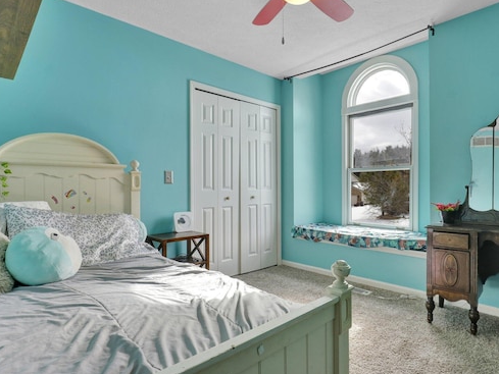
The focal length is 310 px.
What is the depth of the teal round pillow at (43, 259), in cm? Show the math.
Endpoints: (5, 256), (82, 256)
Actual size ≈ 37.4 cm
Size in the image = 82 - 5 = 77 px
Distance = focal length * actual size / size in the image = 310 * 37.4 / 77 = 150.6 cm
